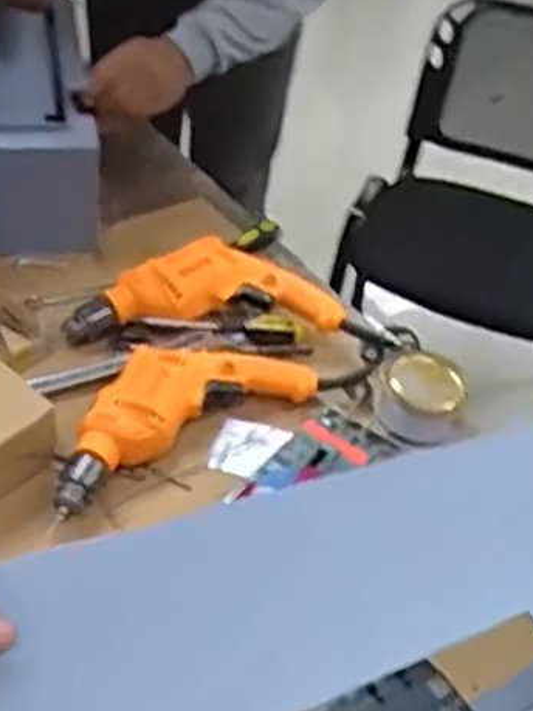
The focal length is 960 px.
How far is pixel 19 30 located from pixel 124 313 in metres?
0.515

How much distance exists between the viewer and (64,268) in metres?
1.191

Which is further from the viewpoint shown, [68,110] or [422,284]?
[422,284]

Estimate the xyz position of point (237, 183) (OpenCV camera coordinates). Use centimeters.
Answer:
(-5.3, -31.2, 176.4)

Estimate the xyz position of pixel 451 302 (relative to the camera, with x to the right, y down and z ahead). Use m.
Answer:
(0.362, -0.102, 1.900)

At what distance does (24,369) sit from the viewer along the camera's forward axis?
106.9cm

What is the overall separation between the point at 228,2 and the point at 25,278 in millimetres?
462

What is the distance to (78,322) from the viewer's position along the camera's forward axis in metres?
1.091

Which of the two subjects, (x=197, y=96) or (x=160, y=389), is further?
(x=197, y=96)

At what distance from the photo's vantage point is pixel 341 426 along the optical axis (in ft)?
3.320

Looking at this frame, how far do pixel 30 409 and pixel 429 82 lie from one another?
4.244 ft

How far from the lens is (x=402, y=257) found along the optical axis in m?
1.867

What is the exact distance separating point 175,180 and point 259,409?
0.489 meters

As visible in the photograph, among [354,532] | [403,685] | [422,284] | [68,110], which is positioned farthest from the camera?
[422,284]

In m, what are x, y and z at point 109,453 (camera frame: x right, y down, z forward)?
(-0.157, 0.098, 0.952)

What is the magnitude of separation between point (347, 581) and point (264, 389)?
349mm

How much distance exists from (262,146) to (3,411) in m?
0.941

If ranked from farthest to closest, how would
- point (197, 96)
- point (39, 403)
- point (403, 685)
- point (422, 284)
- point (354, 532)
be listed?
point (422, 284)
point (197, 96)
point (39, 403)
point (354, 532)
point (403, 685)

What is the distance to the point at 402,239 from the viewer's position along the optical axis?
6.129 feet

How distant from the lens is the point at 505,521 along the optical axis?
2.528ft

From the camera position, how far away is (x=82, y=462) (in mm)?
924

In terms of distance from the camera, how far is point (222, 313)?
1162 millimetres
